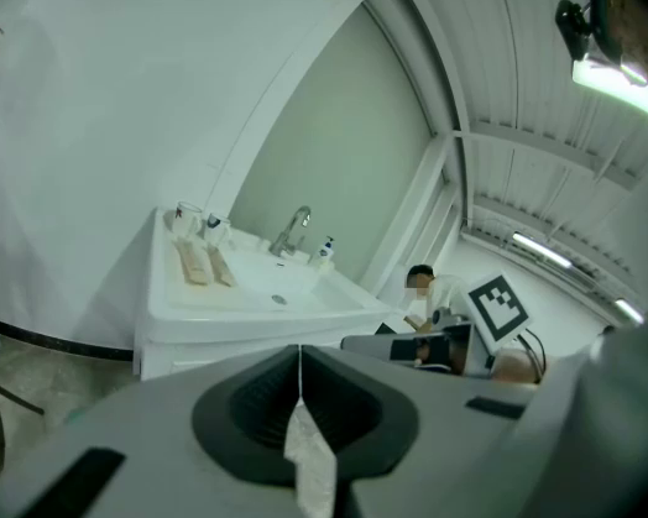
How far does the camera sit from pixel (312, 169) in m?
Answer: 0.982
If I'm looking through this camera, how far away is pixel (304, 231) in m?
Answer: 1.152
Pixel (437, 254) from pixel (234, 244), distance in m?
Answer: 3.535
Compare pixel (463, 162) with pixel (379, 167): which one is closer to the camera?
Answer: pixel (379, 167)
Depth order question: does pixel (217, 292) come after pixel (234, 244) going away from the camera? True or false?
Answer: False
Work out how far pixel (437, 254) is from the camera's viewpoint. Answer in m.
Answer: 3.223
